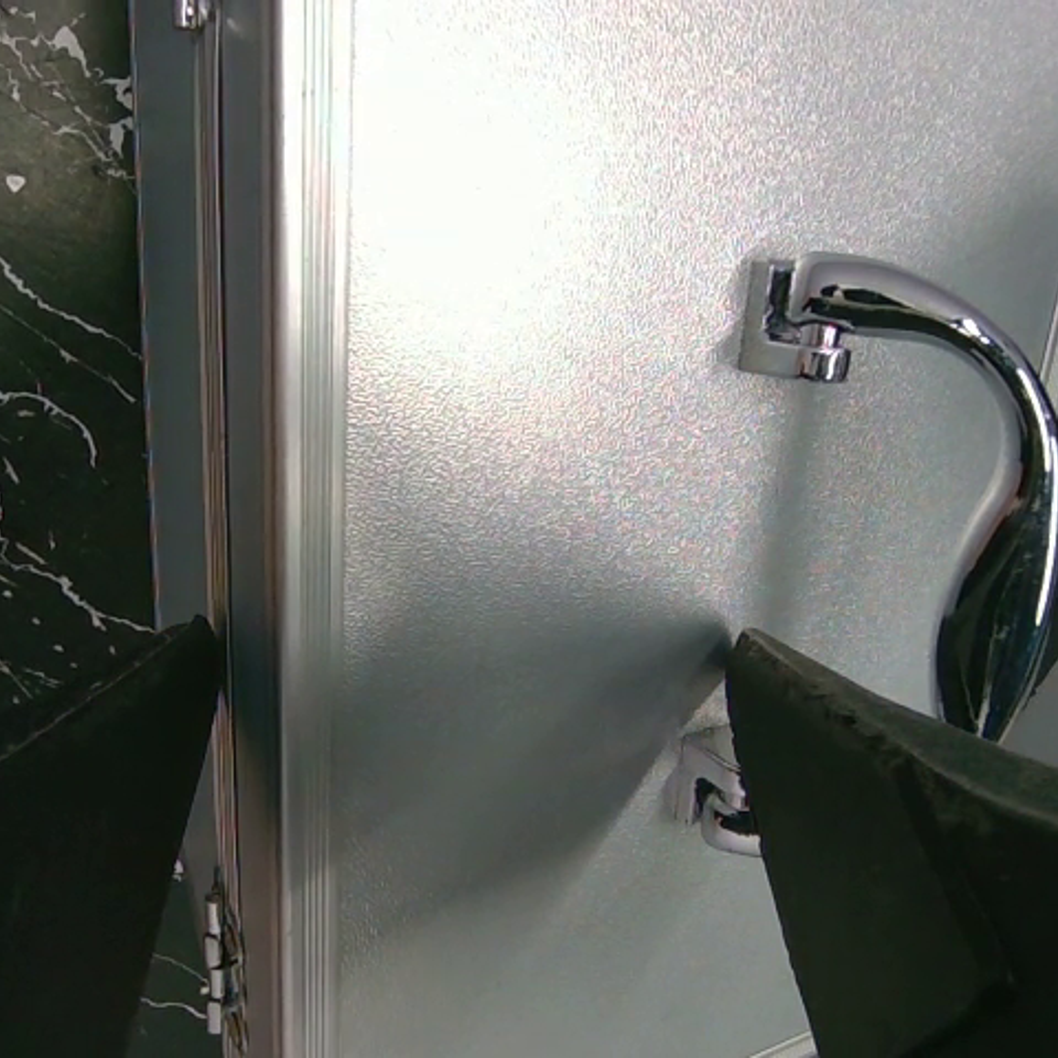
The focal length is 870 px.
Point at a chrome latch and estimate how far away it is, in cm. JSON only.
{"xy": [706, 783], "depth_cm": 15.4}
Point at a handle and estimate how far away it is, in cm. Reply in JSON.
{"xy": [825, 298], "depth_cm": 13.4}
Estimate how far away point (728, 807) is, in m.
0.150
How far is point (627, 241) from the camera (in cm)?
12.2
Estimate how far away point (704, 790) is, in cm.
15.5
